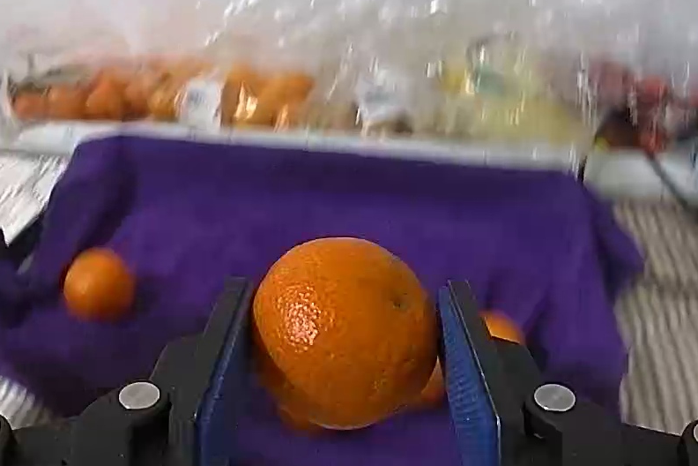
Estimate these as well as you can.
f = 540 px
> Grasp planning: width of the large orange at (345, 331)?
3.7 centimetres
> Who's closer to the camera, the small orange at (97, 283) or the large orange at (345, 331)?
the large orange
> Please determine how far apart the large orange at (345, 331) and the small orange at (97, 283) are.
21.9 centimetres
